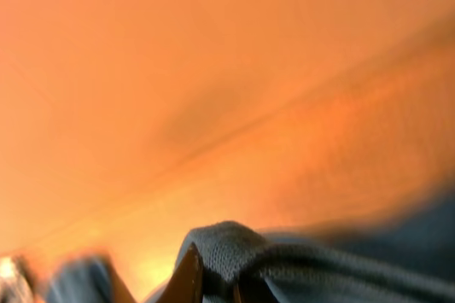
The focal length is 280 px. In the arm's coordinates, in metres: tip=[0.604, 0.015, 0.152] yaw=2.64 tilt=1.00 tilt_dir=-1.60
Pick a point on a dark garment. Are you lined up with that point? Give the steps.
Dark garment: pixel (422, 264)
Going straight down, the gripper lands at: (338, 267)
Offset right in the image: about 0.053 m
Offset up in the image: about 0.002 m
Image right, in the arm's axes = (cos(yaw), sin(yaw)) = (cos(2.64), sin(2.64)) = (-0.877, 0.481)
Image up, in the arm's axes = (-sin(yaw), cos(yaw)) = (-0.481, -0.877)
Move = offset right * image right + offset up * image up = 0.053 * (-0.877, 0.481) + 0.002 * (-0.481, -0.877) = (-0.047, 0.024) m
Goal = tip + move = (0.604, 0.015) + (-0.047, 0.024) = (0.557, 0.039) m
Distance to move = sqrt((-0.047)^2 + 0.024^2) = 0.053 m
Lined up (within 0.02 m)? 0.053 >= 0.02, so no
